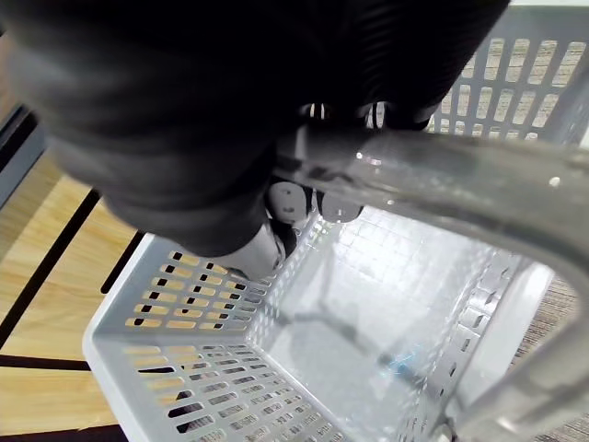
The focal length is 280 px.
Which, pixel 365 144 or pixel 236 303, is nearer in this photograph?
pixel 365 144

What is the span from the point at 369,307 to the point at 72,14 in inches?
13.46

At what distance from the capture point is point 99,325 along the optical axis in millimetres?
275

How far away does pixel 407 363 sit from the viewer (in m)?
0.297

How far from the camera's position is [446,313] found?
0.301 meters

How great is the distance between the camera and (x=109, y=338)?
0.282m

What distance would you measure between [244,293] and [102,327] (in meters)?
0.158

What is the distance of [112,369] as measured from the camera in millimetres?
248

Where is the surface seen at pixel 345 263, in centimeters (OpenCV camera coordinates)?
(7.2, 4.1, 35.0)

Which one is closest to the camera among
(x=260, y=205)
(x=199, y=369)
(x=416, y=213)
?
(x=416, y=213)

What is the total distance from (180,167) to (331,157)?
0.034 m

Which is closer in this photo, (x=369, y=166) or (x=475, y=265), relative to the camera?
(x=369, y=166)

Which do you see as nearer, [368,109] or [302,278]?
[368,109]

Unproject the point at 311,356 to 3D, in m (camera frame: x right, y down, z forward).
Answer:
(0.029, 0.155, 0.344)

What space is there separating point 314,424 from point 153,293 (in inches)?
8.67

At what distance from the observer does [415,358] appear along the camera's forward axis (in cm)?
29.6

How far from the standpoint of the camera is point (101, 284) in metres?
0.477

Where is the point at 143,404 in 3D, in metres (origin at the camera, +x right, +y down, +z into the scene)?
(-0.119, 0.142, 0.226)

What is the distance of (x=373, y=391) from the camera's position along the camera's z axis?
29.7cm

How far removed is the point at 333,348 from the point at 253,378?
0.100 m

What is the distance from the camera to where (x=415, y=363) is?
0.294 metres

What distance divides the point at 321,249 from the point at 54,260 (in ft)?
1.306

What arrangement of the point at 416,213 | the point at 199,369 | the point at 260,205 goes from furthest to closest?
the point at 199,369 > the point at 260,205 > the point at 416,213
